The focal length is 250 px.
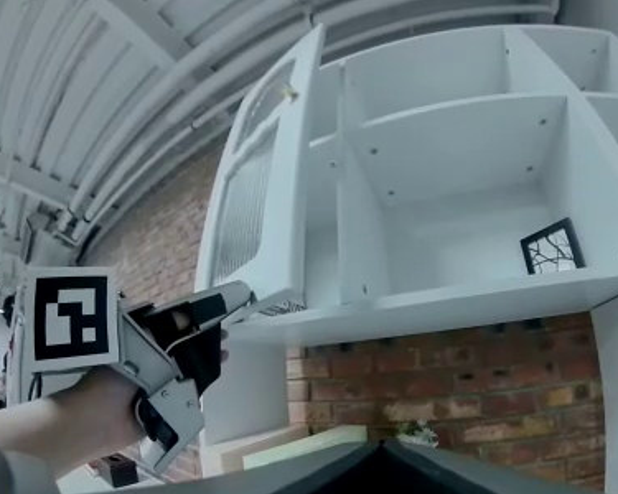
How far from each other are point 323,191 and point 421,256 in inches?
10.04

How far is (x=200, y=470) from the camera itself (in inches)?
26.27

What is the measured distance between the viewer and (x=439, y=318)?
0.32 meters

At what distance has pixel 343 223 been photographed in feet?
1.14

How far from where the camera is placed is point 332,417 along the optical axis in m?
0.52

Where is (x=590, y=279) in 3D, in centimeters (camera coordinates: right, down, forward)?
(28.6, 1.2, 15.3)

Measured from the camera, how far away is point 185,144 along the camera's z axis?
1675mm

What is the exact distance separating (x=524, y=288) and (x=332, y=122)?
693 millimetres

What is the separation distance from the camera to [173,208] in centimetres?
143.6

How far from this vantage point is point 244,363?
0.47m

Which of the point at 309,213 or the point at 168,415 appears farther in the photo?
the point at 309,213

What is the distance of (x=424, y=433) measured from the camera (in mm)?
345

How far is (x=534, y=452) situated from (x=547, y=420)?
0.07m

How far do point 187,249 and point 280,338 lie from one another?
0.88 meters

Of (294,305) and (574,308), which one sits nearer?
(574,308)

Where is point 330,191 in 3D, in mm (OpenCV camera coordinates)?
(44, -122, 568)
